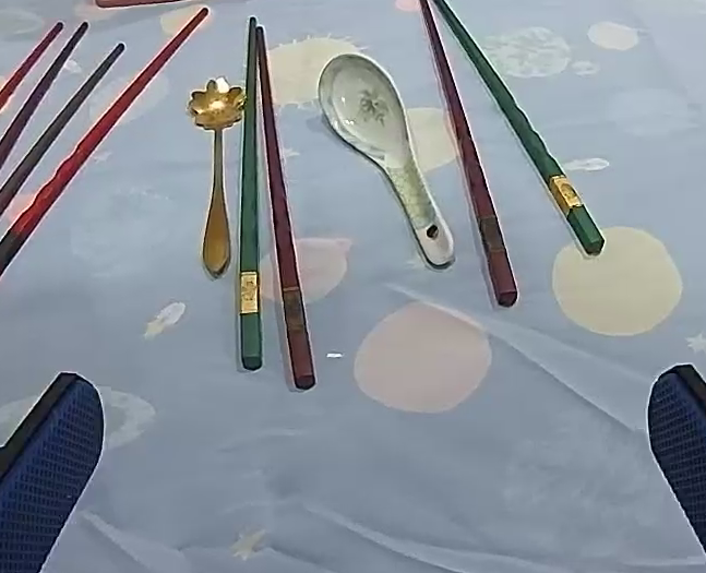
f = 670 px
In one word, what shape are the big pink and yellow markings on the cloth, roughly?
Circles
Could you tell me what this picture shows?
Several chopsticks and two spoons are laid out on a light blue patterned cloth, with two dark blue gripper fingers at the bottom edges.
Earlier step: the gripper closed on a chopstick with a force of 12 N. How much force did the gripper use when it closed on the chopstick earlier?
It used a force of 12 N.
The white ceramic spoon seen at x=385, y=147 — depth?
307 mm.
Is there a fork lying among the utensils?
No, there isn't.
